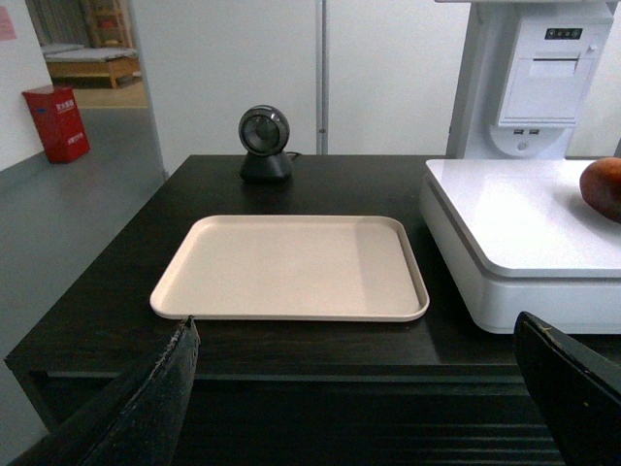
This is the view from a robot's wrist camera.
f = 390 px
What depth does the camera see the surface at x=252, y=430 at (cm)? 38.7 centimeters
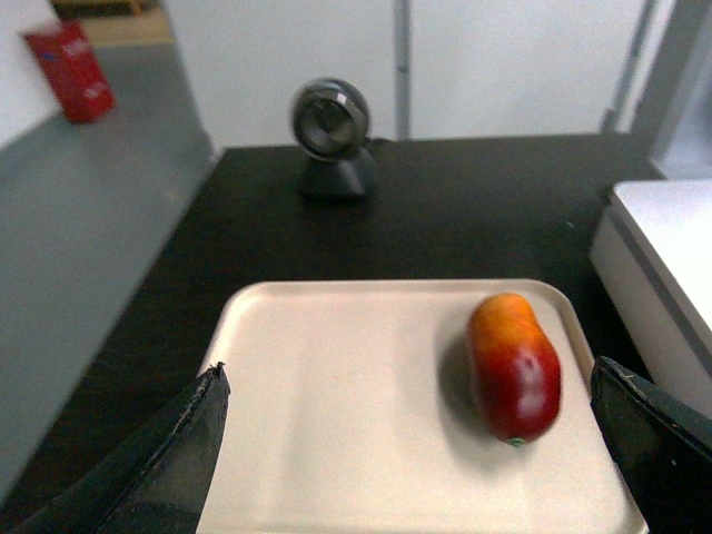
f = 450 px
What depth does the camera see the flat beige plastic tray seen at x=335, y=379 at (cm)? 35.6 centimeters
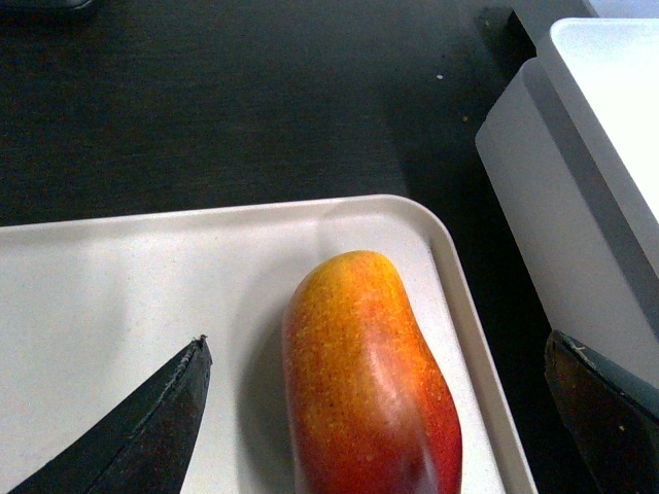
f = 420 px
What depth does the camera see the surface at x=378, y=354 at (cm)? 13.2 centimeters
